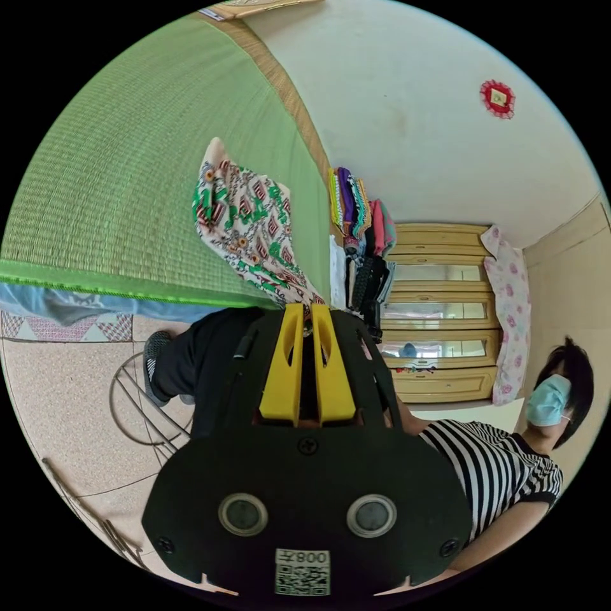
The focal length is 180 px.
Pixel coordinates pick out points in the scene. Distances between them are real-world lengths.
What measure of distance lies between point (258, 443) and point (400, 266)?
1.885 m

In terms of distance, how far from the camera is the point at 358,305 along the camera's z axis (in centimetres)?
127.2

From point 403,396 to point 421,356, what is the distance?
47.0cm

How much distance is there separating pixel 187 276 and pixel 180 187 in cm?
13.2

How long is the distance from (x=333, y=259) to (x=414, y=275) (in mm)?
1079

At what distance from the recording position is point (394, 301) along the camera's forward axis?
163.7cm

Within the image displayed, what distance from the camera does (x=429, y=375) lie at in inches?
59.07

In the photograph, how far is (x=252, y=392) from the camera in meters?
0.068

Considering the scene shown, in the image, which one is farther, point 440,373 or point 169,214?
point 440,373

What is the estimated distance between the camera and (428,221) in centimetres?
147.5

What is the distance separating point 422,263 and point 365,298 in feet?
2.726

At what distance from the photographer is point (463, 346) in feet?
4.520

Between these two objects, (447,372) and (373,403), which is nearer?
(373,403)

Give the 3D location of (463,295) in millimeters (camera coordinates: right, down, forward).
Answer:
(1518, -152, 1370)

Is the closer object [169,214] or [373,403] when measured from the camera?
[373,403]

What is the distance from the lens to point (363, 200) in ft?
3.173

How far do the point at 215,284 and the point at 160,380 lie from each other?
37.6 centimetres

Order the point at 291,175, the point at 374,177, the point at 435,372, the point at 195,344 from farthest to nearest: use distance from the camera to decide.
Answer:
the point at 435,372 > the point at 374,177 > the point at 291,175 > the point at 195,344

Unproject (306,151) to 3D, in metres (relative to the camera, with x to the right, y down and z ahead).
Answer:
(-0.013, -0.697, 0.600)

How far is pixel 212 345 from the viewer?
0.261 meters

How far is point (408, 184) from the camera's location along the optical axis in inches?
41.83

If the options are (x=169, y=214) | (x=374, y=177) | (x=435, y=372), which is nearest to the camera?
(x=169, y=214)

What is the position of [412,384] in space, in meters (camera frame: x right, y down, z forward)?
(1.047, 0.748, 1.562)
